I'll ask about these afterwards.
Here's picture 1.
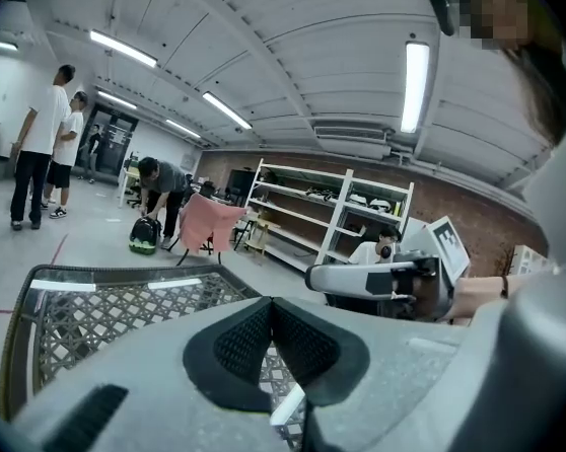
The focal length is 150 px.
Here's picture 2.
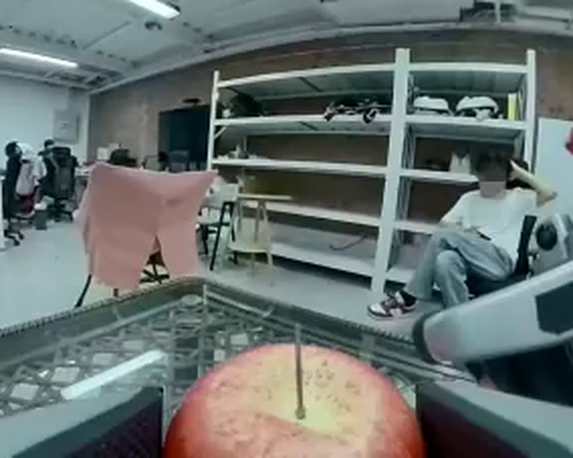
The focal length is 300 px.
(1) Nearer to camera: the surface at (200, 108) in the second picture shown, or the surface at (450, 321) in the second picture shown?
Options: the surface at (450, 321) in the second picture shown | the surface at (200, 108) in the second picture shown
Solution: the surface at (450, 321) in the second picture shown
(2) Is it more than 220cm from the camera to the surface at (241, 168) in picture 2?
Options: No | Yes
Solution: Yes
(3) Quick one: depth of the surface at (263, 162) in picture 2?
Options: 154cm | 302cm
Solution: 302cm
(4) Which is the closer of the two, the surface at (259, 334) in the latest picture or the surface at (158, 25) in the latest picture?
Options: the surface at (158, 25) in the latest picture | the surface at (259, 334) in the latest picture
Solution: the surface at (259, 334) in the latest picture
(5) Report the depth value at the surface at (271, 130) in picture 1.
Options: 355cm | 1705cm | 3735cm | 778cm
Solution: 355cm
